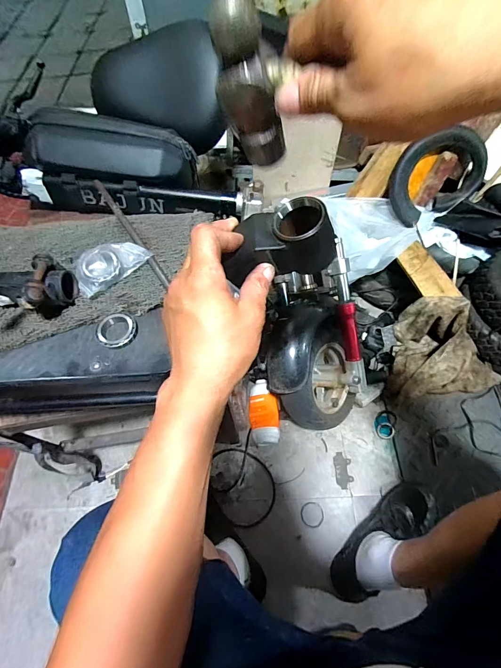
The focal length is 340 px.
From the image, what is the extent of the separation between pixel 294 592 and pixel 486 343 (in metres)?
0.722

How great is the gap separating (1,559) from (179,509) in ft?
2.475

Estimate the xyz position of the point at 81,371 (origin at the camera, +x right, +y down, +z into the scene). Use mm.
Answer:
(-182, 41, 362)

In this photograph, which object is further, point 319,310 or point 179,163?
point 319,310

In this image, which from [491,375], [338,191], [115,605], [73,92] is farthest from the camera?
[73,92]

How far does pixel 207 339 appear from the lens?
267 mm

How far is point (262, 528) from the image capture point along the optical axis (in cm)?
74.9

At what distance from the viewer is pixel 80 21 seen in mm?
1842

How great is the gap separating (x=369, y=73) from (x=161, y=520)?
0.298m

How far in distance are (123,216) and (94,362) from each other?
0.194 metres

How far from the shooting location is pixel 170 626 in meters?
0.242

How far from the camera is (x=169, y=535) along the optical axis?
0.245m

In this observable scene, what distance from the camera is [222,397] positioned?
0.271 metres

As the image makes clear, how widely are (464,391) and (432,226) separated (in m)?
0.438

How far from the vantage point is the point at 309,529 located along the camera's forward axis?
2.472 feet

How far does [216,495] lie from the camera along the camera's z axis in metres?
0.769

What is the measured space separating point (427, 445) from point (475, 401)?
0.168 metres

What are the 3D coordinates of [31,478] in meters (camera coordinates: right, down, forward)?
(-0.509, 0.337, 0.782)

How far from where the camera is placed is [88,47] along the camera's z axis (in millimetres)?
1776

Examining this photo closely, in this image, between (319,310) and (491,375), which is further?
(491,375)

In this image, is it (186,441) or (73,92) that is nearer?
(186,441)

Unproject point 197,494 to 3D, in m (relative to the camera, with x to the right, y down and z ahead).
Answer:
(-0.042, 0.127, 0.266)

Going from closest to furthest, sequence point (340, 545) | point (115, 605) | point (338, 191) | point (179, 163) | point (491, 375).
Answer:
point (115, 605), point (179, 163), point (340, 545), point (491, 375), point (338, 191)
